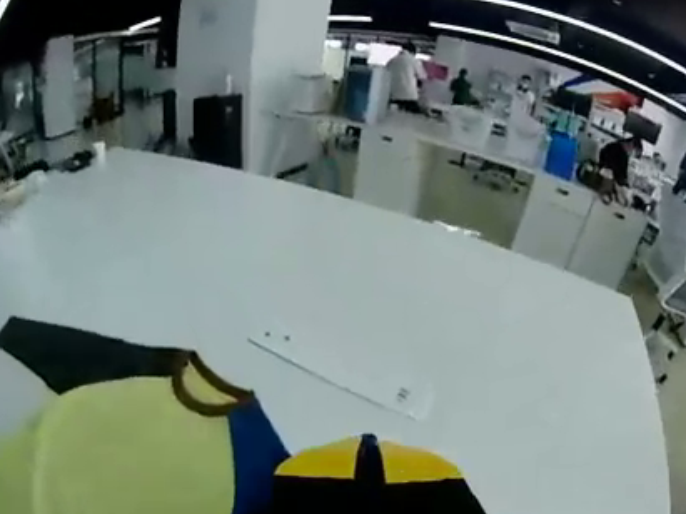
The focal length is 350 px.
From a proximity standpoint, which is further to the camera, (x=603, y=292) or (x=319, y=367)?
(x=603, y=292)

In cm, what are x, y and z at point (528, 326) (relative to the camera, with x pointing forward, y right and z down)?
(61.0, 35.8, 13.0)

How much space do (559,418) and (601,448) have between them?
0.09 m

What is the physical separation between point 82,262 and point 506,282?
995 mm

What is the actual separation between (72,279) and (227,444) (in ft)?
1.83

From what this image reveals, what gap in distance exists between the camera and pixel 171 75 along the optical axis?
300.0cm

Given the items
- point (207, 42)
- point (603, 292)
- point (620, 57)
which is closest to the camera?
point (603, 292)

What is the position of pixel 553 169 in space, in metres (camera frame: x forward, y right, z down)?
(1.913, 1.313, -0.586)

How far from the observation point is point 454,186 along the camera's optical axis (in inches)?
155.84

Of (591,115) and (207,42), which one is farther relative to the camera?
(591,115)

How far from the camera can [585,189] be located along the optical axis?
5.692 feet

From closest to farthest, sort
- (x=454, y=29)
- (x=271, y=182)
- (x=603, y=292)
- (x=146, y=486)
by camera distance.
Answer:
1. (x=146, y=486)
2. (x=603, y=292)
3. (x=271, y=182)
4. (x=454, y=29)

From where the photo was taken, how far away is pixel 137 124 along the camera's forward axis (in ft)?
15.68

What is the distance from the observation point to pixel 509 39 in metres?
4.64

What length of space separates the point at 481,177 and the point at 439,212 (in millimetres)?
1586

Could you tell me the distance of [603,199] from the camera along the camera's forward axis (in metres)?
1.68

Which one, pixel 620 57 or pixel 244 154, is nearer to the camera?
pixel 244 154

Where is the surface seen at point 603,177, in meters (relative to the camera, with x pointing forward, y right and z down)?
(1.734, 1.601, -0.538)

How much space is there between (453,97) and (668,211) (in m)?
4.68

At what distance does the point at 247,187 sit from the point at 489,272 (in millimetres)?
764

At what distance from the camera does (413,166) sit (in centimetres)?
227.7

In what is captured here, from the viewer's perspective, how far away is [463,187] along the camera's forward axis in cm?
394.2

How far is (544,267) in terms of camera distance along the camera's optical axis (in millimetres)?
815
